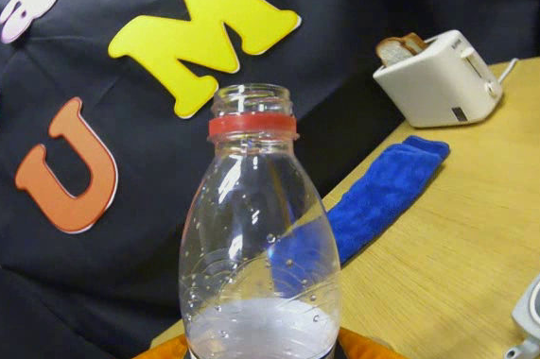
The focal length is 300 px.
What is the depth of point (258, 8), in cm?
48.7
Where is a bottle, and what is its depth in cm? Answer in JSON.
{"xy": [260, 280], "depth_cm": 8.8}
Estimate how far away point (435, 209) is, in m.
0.351
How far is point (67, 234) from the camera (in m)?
0.591
